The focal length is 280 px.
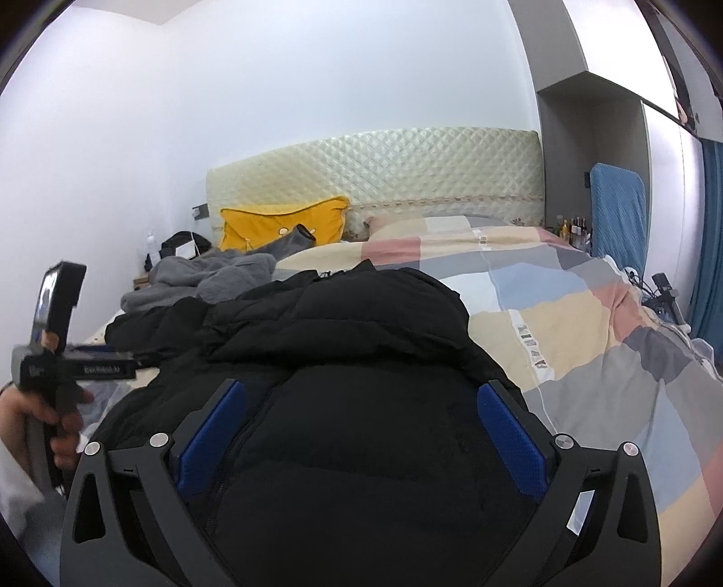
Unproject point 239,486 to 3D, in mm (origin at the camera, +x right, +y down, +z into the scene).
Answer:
(-94, 145, 167)

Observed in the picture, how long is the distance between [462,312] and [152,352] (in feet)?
1.893

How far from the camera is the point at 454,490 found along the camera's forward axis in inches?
6.70

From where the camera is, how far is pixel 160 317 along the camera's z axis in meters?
0.513

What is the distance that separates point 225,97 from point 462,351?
1.702 m

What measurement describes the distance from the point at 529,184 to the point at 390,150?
675 millimetres

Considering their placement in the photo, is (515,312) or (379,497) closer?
(379,497)

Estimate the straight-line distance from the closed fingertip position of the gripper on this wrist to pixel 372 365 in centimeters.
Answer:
20.8

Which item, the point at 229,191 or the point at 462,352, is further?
the point at 229,191

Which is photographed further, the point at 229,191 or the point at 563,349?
the point at 229,191

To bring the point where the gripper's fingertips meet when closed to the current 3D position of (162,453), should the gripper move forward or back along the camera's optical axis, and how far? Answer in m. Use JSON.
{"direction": "back", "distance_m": 0.071}

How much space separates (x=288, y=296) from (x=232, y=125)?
1352 mm

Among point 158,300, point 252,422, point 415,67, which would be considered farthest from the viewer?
point 415,67

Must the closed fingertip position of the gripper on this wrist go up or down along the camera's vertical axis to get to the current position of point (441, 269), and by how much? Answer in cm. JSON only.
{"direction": "up", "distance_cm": 11.9}

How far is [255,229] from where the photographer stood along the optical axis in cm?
116.4

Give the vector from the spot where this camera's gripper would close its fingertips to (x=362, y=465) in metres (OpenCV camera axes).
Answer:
(0.001, 0.093, 0.062)

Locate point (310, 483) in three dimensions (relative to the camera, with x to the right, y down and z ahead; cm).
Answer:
(-3.7, 13.6, 17.2)

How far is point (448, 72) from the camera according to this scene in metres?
0.950

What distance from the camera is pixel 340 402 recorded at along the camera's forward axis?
0.265m

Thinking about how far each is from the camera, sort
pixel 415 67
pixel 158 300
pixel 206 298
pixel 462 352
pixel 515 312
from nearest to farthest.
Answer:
pixel 462 352 → pixel 515 312 → pixel 206 298 → pixel 158 300 → pixel 415 67

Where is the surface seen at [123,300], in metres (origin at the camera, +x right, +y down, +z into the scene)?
(-0.799, -0.004, 0.685)

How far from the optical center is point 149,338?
465 mm

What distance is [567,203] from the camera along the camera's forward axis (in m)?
1.045

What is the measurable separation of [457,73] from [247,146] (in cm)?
114.6

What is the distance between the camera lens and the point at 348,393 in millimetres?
278

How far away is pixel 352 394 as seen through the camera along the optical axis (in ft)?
0.908

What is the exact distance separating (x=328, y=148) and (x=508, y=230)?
850mm
